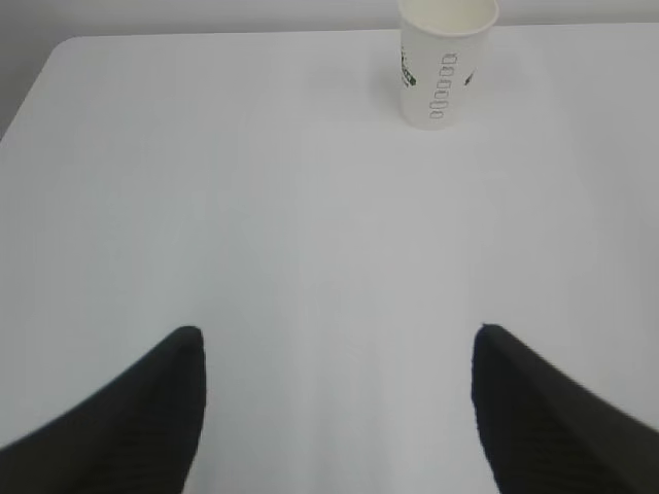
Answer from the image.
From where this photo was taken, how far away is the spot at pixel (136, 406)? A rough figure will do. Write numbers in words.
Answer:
Eight centimetres
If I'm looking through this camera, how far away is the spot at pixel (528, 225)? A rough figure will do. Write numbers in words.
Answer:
Forty-four centimetres
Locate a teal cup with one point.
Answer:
No teal cup in this image
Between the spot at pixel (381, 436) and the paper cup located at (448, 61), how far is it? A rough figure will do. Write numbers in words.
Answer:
Thirty-one centimetres
